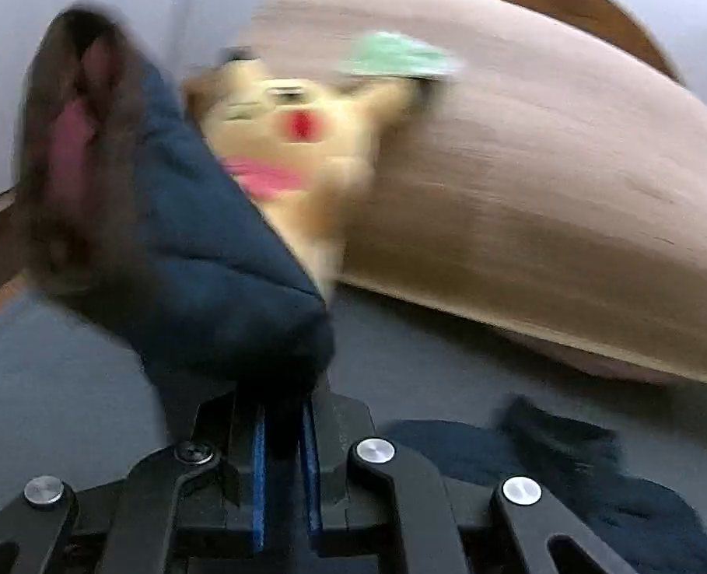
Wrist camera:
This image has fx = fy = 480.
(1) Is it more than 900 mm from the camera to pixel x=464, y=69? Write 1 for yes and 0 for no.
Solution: 0
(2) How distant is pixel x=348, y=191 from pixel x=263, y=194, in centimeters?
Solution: 8.1 cm
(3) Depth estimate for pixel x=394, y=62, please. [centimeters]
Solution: 54.0 cm
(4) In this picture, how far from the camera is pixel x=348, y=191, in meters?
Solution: 0.445 m
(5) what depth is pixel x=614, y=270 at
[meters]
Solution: 0.575 m
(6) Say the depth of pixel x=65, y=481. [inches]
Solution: 11.6 in
